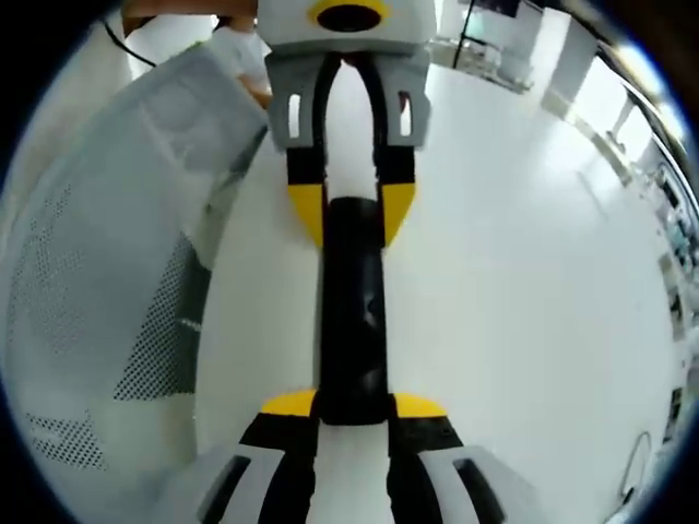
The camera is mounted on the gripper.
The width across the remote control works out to 37 millimeters.
